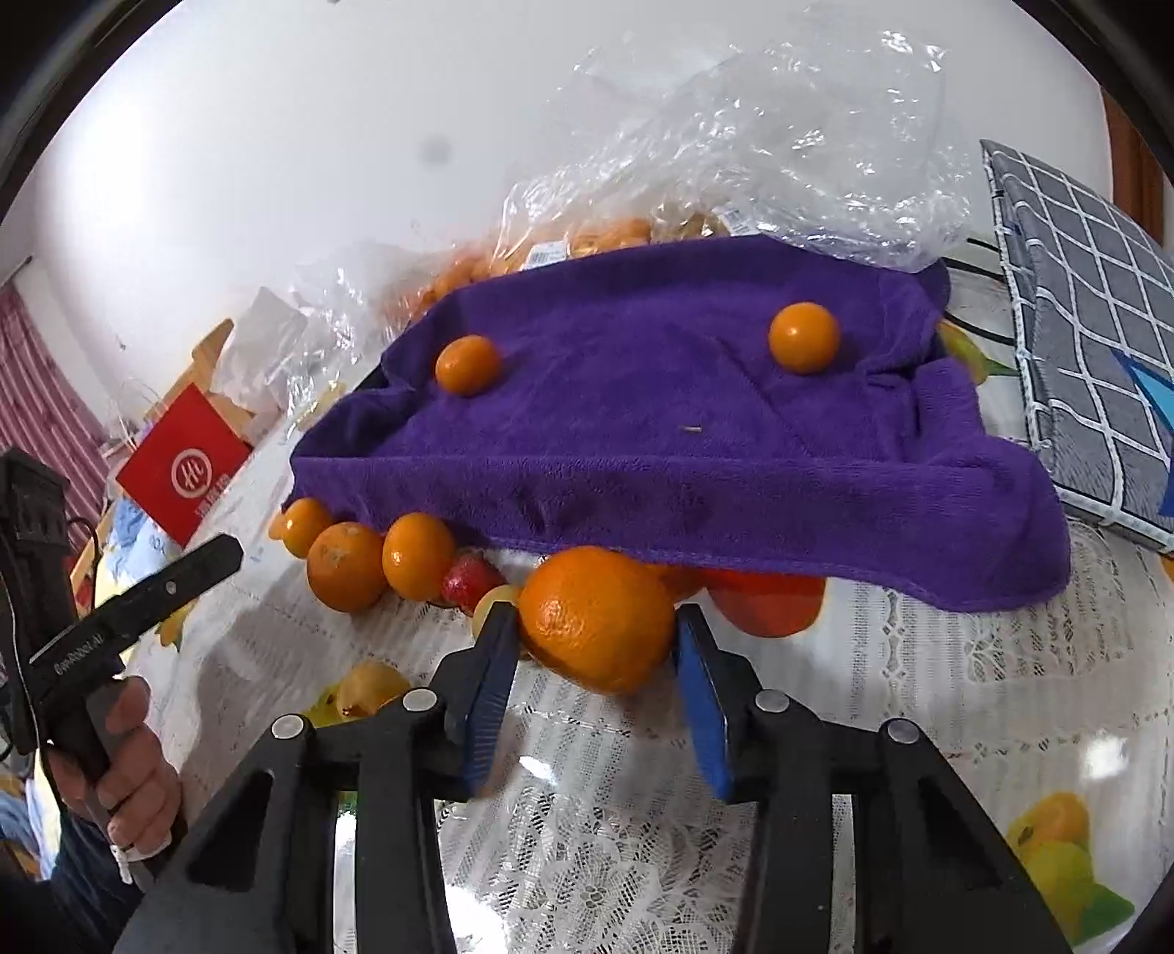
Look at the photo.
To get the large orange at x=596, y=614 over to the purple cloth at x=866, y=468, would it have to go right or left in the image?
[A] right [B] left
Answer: A
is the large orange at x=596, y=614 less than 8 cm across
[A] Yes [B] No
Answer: A
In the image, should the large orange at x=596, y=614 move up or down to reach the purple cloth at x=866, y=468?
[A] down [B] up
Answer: B
